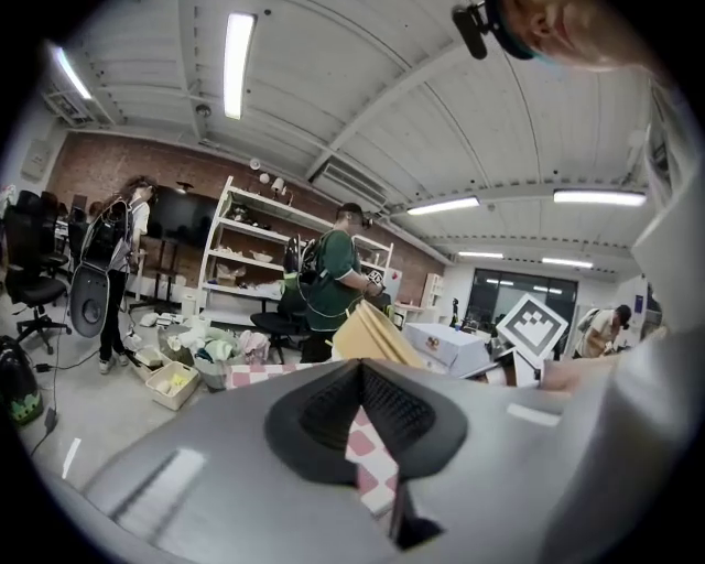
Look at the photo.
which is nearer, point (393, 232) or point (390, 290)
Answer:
point (390, 290)
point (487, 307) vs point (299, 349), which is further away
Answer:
point (487, 307)
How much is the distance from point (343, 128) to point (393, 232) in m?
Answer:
about 2.73m
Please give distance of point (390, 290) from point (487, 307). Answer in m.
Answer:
about 4.03m
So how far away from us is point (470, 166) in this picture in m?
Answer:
about 1.65m
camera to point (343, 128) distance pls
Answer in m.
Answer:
about 1.61m
